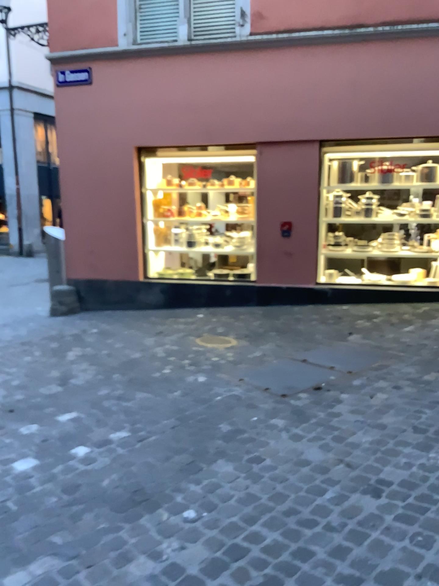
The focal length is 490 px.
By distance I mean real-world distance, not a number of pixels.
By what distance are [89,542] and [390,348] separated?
3224 mm

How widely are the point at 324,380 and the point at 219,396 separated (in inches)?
32.1

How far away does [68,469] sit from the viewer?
2537 mm

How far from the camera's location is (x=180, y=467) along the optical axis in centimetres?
247

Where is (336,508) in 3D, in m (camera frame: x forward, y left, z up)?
(2.01, -0.48, -0.91)

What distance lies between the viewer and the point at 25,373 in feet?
14.0

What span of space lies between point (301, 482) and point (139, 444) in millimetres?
994

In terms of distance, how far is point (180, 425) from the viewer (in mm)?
2992

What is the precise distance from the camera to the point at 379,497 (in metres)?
2.06

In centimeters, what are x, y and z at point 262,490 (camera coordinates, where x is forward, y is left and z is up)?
(220, -20, -92)

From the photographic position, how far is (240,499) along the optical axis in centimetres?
214

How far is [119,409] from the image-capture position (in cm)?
332

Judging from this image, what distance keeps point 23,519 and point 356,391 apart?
2206 mm

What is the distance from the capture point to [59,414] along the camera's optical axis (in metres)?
3.31

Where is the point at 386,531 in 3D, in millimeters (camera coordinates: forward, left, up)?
(1850, -636, -926)

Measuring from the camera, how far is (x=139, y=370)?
13.6 ft
